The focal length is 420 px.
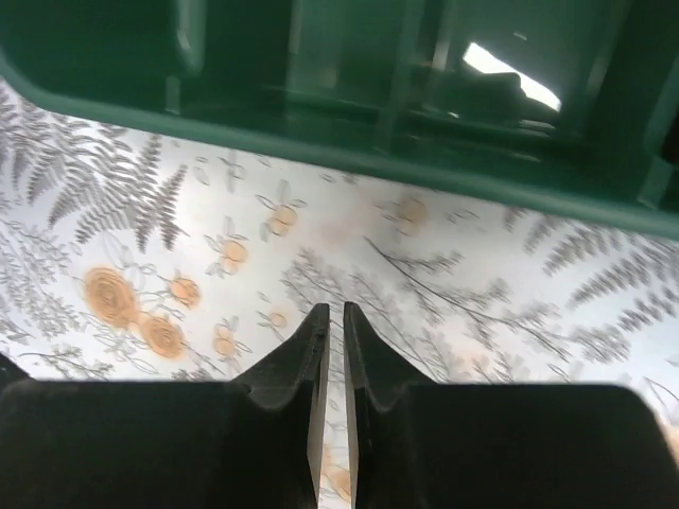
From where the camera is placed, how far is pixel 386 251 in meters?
0.193

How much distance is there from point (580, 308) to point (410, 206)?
8.4 centimetres

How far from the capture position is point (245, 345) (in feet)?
0.774

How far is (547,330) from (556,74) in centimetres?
10.5

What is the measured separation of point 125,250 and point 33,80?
133 millimetres

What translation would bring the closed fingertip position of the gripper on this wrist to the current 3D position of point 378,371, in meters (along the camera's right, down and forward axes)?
(0.009, 0.005, -0.062)

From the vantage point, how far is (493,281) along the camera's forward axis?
0.599 ft

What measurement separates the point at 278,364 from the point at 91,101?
0.293ft

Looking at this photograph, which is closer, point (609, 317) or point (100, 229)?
point (609, 317)

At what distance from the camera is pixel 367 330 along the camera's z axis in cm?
11.3

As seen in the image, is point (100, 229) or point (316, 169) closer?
point (316, 169)

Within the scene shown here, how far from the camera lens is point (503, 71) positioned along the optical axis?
0.156 m

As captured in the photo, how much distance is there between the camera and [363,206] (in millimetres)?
189

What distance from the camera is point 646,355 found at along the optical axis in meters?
0.174

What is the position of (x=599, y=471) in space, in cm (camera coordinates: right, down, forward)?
(1.9, 1.6, 3.0)

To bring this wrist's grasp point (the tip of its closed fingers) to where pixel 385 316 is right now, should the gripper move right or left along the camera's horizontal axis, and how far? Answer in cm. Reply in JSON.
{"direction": "right", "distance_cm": 2.4}

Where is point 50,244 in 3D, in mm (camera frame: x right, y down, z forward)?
(-179, -9, 256)

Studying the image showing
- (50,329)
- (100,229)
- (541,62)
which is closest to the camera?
(541,62)

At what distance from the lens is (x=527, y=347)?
0.615 feet

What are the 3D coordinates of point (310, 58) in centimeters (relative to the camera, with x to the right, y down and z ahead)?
(-1.2, -8.4, 17.4)

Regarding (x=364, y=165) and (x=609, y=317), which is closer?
(x=364, y=165)

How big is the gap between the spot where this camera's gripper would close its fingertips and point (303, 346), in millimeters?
44

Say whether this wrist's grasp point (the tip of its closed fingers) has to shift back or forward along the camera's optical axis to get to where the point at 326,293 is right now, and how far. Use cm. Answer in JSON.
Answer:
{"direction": "forward", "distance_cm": 6.0}

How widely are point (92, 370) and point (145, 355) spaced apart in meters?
0.053

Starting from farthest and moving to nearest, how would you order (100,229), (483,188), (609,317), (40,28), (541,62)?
1. (100,229)
2. (609,317)
3. (541,62)
4. (40,28)
5. (483,188)

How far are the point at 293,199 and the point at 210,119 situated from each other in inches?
3.44

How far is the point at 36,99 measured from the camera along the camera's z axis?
0.388ft
